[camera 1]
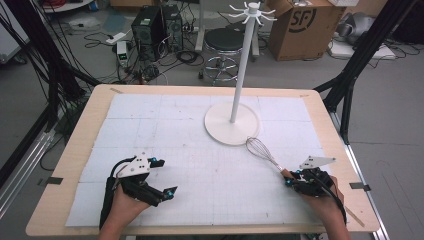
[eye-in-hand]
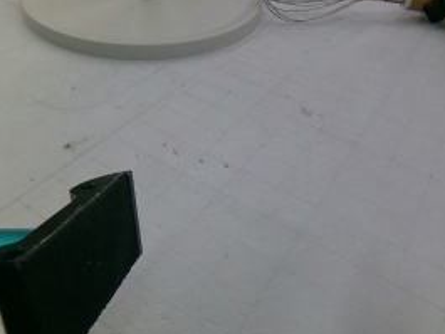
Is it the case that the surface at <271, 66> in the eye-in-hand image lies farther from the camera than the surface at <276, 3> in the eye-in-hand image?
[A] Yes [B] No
B
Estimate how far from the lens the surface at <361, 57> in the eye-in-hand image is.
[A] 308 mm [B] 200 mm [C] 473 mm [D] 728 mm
A
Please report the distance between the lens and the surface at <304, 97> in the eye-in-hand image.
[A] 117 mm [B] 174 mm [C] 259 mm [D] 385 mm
C
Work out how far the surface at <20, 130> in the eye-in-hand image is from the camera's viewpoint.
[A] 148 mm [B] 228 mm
B
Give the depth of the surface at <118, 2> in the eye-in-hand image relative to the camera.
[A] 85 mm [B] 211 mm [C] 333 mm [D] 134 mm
C
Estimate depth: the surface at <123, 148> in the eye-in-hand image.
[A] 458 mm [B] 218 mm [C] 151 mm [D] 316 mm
B
